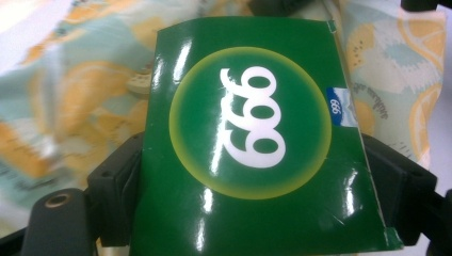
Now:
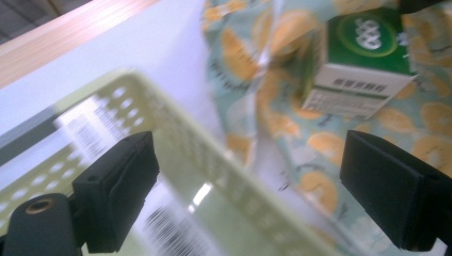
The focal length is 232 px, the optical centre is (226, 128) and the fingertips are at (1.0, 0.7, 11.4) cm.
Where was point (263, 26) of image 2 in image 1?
[47, 92]
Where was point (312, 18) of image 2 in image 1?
[118, 67]
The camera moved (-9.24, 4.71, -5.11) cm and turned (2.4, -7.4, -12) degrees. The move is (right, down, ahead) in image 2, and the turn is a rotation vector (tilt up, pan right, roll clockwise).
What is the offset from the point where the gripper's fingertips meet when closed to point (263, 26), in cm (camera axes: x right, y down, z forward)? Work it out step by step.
Same point in image 1: (47, 92)
Lens distortion: small
Without the rotation = (47, 92) rotated by (-2.4, 7.4, 12) degrees = (101, 74)
Disparity in x = 101 - 263 = -162 px
Pixels from centre = 101 - 226 = -125 px
Depth = (focal length * move right - pixels from centre * move ahead) / disparity = (232 * (-9.24) - (-125) * (-5.11)) / (-162) = (-2143.68 - 638.75) / (-162) = -2782.43 / (-162) = 17.2 cm
Right of the camera = (x - centre x) * depth / focal length = (263 - 226) * 17.2 / 232 = 2.7 cm
Down from the camera = (y - centre y) * depth / focal length = (26 - 128) * 17.2 / 232 = -7.6 cm
From the fingertips = (right, down, depth) - fingertips = (2.7, -7.6, 17.2) - (1.0, 0.7, 11.4) = (1.7, -8.3, 5.8) cm
Would closing now pinch that exact spot? no
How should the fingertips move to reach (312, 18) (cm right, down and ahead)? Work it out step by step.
Same point in image 1: (118, 67)
Lens distortion: small
Without the rotation = (118, 67) rotated by (-2.4, 7.4, 12) degrees = (166, 63)
Disparity in x = 166 - 312 = -146 px
Pixels from centre = 166 - 226 = -60 px
Depth = (focal length * move right - pixels from centre * move ahead) / disparity = (232 * (-9.24) - (-60) * (-5.11)) / (-146) = (-2143.68 - 306.6) / (-146) = -2450.28 / (-146) = 16.8 cm
Right of the camera = (x - centre x) * depth / focal length = (312 - 226) * 16.8 / 232 = 6.2 cm
Down from the camera = (y - centre y) * depth / focal length = (18 - 128) * 16.8 / 232 = -8.0 cm
From the fingertips = (right, down, depth) - fingertips = (6.2, -8.0, 16.8) - (1.0, 0.7, 11.4) = (5.2, -8.7, 5.4) cm
Would closing now pinch that exact spot? no
